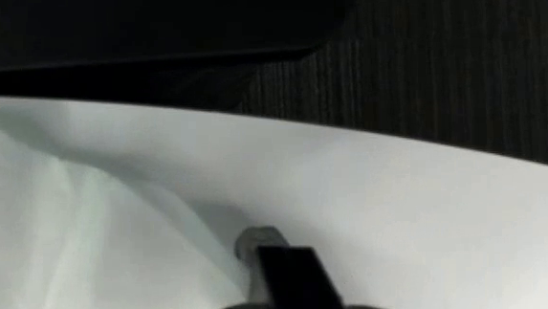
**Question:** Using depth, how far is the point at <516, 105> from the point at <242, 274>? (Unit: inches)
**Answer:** My estimate is 38.3 in.

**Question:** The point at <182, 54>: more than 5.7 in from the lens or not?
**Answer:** Yes

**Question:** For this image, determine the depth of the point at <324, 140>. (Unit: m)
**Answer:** That's 0.229 m.

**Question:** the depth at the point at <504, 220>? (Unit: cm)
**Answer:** The point at <504, 220> sits about 24.0 cm away.

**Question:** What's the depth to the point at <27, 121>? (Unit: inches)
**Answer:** I'd say 8.2 in.

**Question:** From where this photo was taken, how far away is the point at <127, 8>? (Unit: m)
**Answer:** It's 0.216 m away.

